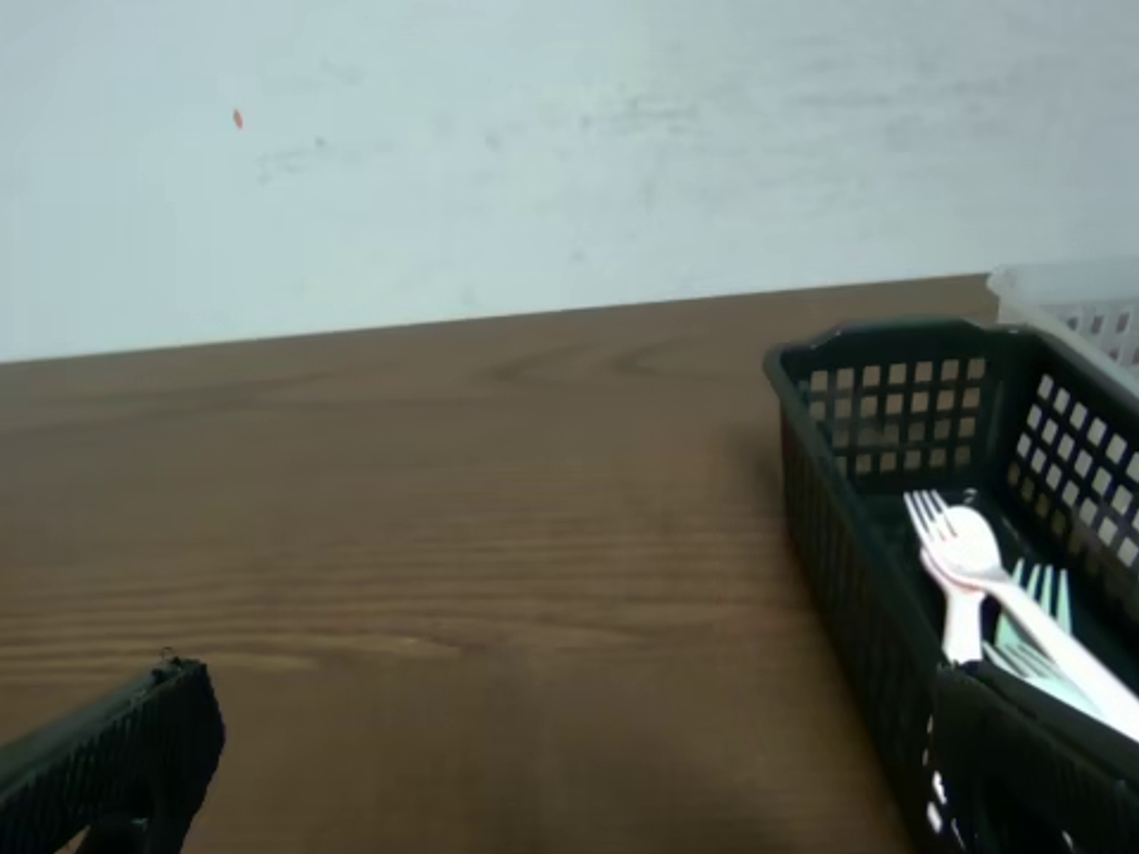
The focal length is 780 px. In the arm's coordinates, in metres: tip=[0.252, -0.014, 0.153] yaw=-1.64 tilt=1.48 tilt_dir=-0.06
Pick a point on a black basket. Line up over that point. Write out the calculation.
Black basket: pixel (959, 407)
Spot straight below the gripper: below the picture
Error right in the picture ≈ 0.174 m
Error up in the picture ≈ 0.248 m
Picture right, in the arm's axes = (cos(yaw), sin(yaw)) = (cos(-1.64), sin(-1.64)) = (-0.069, -0.998)
Picture up, in the arm's axes = (-sin(yaw), cos(yaw)) = (0.998, -0.069)
Move = error right × picture right + error up × picture up = 0.174 × (-0.069, -0.998) + 0.248 × (0.998, -0.069) = (0.235, -0.191) m
Target = tip + move = (0.252, -0.014) + (0.235, -0.191) = (0.487, -0.205) m
Distance to move = √(0.235² + (-0.191)²) = 0.303 m
Lined up before moving (within 0.02 m)? 0.303 ≥ 0.02, so no
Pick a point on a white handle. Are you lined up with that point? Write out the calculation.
White handle: pixel (1097, 681)
Spot straight below the gripper: below the picture
Error right in the picture ≈ 0.178 m
Error up in the picture ≈ 0.122 m
Picture right, in the arm's axes = (cos(yaw), sin(yaw)) = (cos(-1.64), sin(-1.64)) = (-0.069, -0.998)
Picture up, in the arm's axes = (-sin(yaw), cos(yaw)) = (0.998, -0.069)
Move = error right × picture right + error up × picture up = 0.178 × (-0.069, -0.998) + 0.122 × (0.998, -0.069) = (0.109, -0.186) m
Target = tip + move = (0.252, -0.014) + (0.109, -0.186) = (0.361, -0.200) m
Distance to move = √(0.109² + (-0.186)²) = 0.216 m
Lined up (within 0.02 m)? 0.216 ≥ 0.02, so no
